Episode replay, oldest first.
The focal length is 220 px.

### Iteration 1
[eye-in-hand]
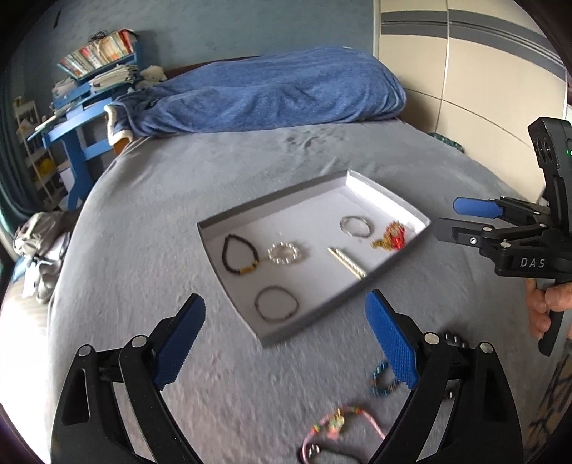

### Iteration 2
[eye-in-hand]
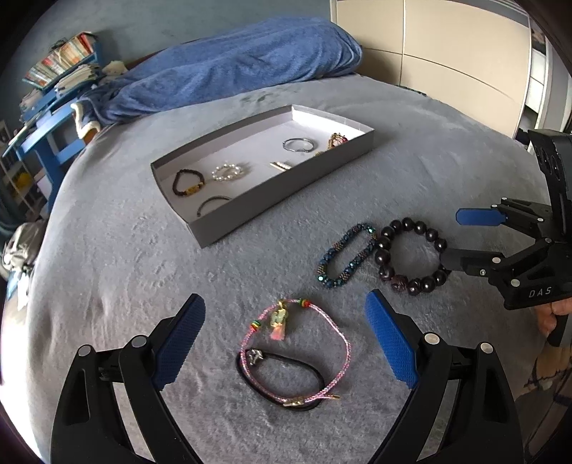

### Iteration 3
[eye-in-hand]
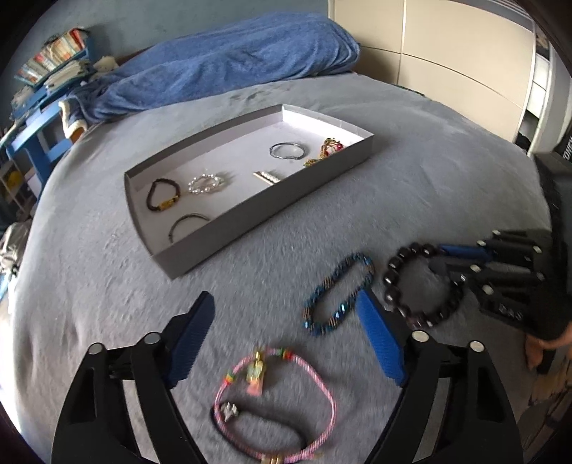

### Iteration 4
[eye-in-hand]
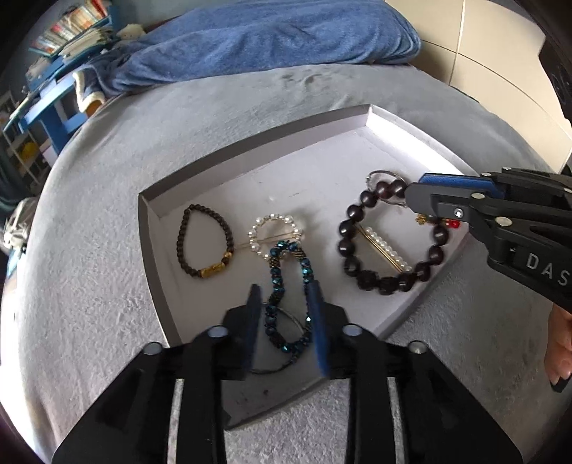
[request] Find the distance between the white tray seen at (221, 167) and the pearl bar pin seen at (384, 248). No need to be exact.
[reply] approx 158mm
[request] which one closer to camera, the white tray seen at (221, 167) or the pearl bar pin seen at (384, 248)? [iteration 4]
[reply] It looks like the pearl bar pin is nearer.
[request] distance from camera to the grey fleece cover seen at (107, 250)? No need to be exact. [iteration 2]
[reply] Looks like 210mm.
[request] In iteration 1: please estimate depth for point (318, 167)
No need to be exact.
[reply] Its depth is about 490mm.
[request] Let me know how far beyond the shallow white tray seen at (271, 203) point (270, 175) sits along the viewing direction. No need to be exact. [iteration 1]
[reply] Something like 119mm.
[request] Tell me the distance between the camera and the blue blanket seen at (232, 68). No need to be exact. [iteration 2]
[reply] Depth: 712mm.
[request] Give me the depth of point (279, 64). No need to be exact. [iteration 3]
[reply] Estimated at 719mm.
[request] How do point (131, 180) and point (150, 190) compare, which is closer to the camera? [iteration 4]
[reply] It's point (150, 190).
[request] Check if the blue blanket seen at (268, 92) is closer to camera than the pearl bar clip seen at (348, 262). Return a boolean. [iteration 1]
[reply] false
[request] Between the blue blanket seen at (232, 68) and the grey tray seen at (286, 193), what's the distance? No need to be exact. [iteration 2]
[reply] About 847mm.
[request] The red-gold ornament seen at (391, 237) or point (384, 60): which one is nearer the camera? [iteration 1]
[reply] The red-gold ornament seen at (391, 237) is closer to the camera.
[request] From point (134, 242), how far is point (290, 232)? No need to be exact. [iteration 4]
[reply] Roughly 147mm.
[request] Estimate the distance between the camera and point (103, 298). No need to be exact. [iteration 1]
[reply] That's 217mm.
